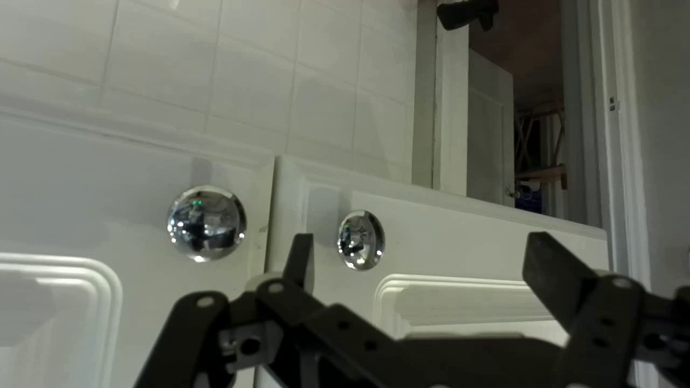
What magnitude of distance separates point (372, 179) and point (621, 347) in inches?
6.49

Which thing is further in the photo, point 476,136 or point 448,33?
point 476,136

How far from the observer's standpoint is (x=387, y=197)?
24.3 centimetres

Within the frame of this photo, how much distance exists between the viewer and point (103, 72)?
0.431 meters

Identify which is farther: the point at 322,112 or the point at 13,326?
the point at 322,112

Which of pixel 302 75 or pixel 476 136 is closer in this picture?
pixel 302 75

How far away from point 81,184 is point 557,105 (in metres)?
3.328

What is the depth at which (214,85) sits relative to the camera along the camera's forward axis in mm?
500

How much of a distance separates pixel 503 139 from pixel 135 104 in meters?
2.539

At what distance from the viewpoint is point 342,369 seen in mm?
84

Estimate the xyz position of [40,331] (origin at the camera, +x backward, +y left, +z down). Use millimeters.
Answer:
(-139, 107, 47)

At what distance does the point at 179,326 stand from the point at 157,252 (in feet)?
0.241

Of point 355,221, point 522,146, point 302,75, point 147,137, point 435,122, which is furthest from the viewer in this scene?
point 522,146

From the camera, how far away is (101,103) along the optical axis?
42.7 cm

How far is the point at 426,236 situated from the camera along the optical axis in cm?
25.9

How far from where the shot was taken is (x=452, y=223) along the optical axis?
0.279 m

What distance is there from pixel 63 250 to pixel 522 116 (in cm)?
334.7

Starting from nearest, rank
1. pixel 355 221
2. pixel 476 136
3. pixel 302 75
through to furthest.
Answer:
pixel 355 221 → pixel 302 75 → pixel 476 136

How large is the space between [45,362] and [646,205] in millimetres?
1519

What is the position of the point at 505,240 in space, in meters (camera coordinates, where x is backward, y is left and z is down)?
(-0.316, -0.126, 0.034)

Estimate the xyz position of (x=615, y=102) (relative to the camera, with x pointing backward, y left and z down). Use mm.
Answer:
(-1288, -871, -308)

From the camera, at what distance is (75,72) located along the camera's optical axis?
16.39 inches

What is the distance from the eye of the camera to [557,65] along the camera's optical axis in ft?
8.407
